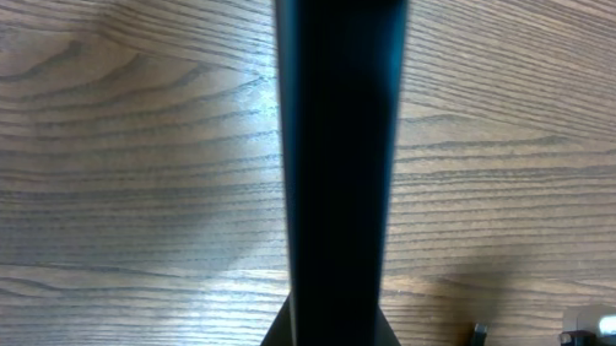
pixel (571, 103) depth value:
29.3 cm
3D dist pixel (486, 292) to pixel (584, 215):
10.9 cm
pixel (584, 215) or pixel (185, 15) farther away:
Pixel (584, 215)
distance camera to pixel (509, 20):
26.6 cm
